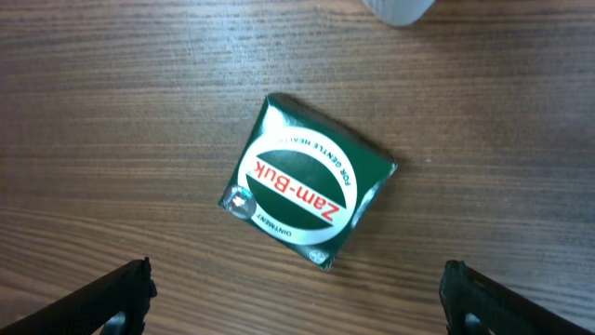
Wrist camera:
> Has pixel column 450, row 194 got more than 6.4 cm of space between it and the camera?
Yes.
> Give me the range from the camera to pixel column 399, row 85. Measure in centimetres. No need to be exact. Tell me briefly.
Around 14 cm.
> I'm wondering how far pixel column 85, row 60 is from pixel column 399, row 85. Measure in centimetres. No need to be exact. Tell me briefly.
~18 cm
